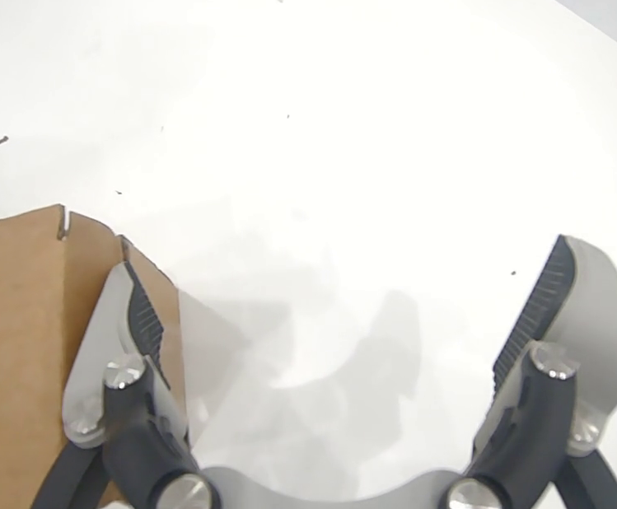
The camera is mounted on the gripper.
The 3D distance between point column 435, row 214 and point column 553, row 128 comes to 13 centimetres.
From the viewpoint of this photo, point column 435, row 214 is 25 centimetres away.
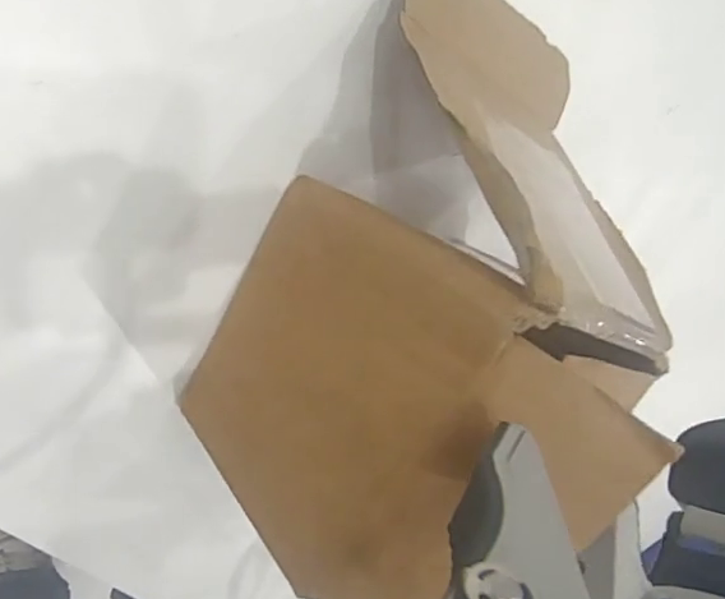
The 3D distance between point column 123, row 362 and point column 112, row 78 comes to 8 centimetres.
From the viewpoint of this photo, point column 112, row 78 is 14 centimetres away.
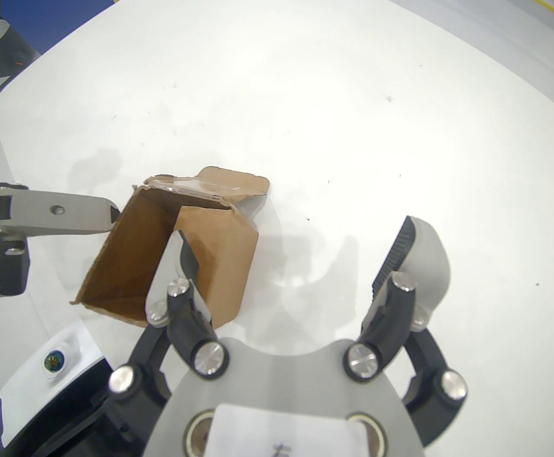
The 3D distance between point column 510, row 320 and the white sticker near column 282, row 429 comes to 26 centimetres.
From the viewpoint of this photo, the white sticker near column 282, row 429 is 4 centimetres away.
